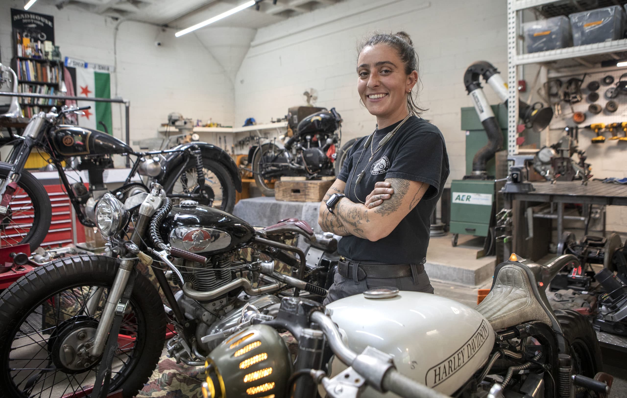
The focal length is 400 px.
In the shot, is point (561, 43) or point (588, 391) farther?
point (561, 43)

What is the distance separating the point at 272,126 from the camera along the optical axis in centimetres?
769

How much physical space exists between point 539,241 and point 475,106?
1.57 meters

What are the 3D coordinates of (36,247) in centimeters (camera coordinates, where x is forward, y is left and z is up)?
(271, 186, -32)

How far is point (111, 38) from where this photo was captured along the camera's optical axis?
25.3 feet

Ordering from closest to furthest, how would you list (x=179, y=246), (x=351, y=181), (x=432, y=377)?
(x=432, y=377)
(x=351, y=181)
(x=179, y=246)

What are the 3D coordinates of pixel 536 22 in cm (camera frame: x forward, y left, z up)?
(326, -180, 142)

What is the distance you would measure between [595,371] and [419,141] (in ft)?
3.72

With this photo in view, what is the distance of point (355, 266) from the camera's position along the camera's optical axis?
3.92 ft

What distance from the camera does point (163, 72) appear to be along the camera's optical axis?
838cm

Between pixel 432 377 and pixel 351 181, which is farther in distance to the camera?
pixel 351 181

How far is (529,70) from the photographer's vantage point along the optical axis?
482 cm

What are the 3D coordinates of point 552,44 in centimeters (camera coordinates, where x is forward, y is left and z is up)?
(319, -188, 122)

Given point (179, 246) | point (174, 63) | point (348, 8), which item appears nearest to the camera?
point (179, 246)

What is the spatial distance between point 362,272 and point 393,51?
66cm

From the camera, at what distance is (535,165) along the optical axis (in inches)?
134

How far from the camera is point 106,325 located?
1.53 meters

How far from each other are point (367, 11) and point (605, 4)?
3510mm

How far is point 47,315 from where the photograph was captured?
5.71 ft

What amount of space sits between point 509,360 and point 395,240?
1.45 feet

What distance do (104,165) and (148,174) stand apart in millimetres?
368

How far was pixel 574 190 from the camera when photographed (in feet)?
8.32

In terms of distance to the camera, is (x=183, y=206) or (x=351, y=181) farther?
(x=183, y=206)
